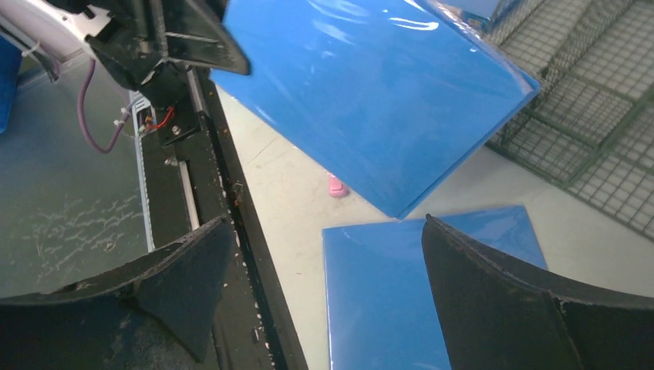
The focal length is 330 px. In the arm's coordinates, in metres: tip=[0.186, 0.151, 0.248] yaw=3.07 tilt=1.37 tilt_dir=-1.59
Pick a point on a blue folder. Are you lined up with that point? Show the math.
Blue folder: pixel (385, 327)
Going straight down, the gripper lands at: (383, 299)
Offset right in the image ≈ 0.000 m
Offset up in the image ≈ -0.028 m
Image right, in the arm's axes = (cos(yaw), sin(yaw)) = (cos(3.07), sin(3.07)) = (-0.997, 0.072)
Image up, in the arm's axes = (-sin(yaw), cos(yaw)) = (-0.072, -0.997)
Move = offset right * image right + offset up * image up = 0.000 * (-0.997, 0.072) + (-0.028) * (-0.072, -0.997) = (0.002, 0.028) m
Goal = tip + move = (0.186, 0.151) + (0.002, 0.028) = (0.188, 0.179) m
Length of the move = sqrt(0.002^2 + 0.028^2) = 0.028 m
Lined up (within 0.02 m)? 0.028 >= 0.02, so no
